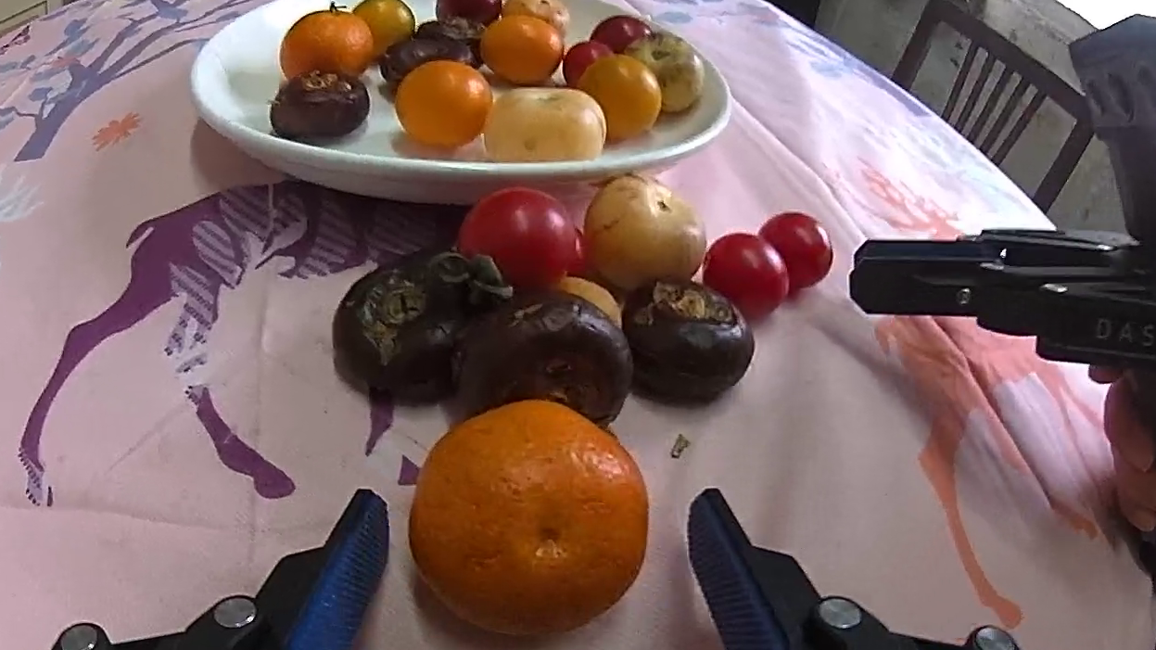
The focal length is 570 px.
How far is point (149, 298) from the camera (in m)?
0.16
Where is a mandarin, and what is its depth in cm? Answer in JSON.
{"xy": [530, 516], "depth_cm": 9.4}
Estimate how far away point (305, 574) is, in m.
0.09
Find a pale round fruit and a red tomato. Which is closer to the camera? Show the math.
Pale round fruit: pixel (644, 231), depth ≈ 17.0 cm
Red tomato: pixel (521, 235), depth ≈ 13.6 cm
Depths: 13.6 < 17.0
Answer: red tomato
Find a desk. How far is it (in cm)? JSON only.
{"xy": [83, 490], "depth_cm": 11.6}
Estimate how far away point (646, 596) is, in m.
0.12
